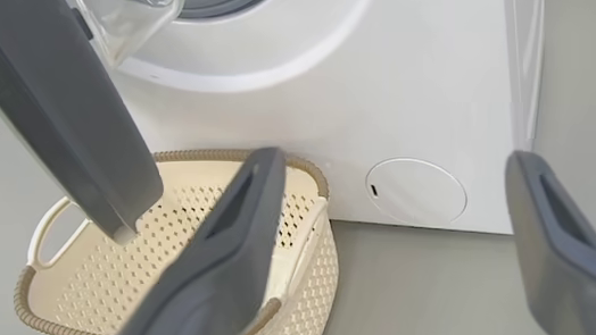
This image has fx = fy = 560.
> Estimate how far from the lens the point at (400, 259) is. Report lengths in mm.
618 mm
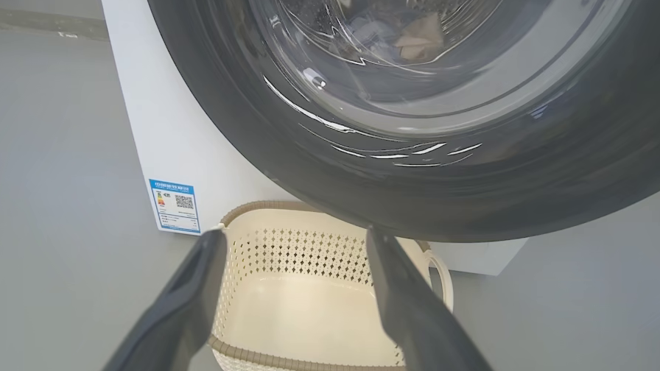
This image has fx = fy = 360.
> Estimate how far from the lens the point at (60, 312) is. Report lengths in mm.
466 mm
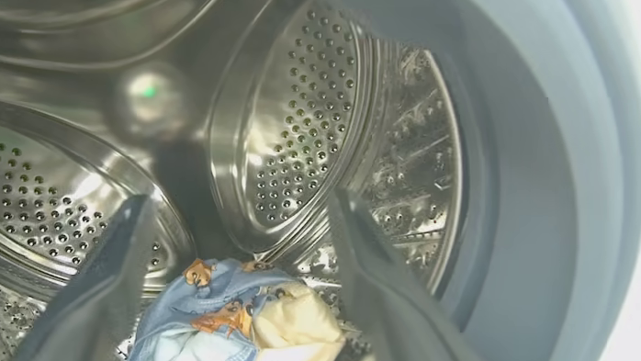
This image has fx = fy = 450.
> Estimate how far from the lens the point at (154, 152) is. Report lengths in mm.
418 mm
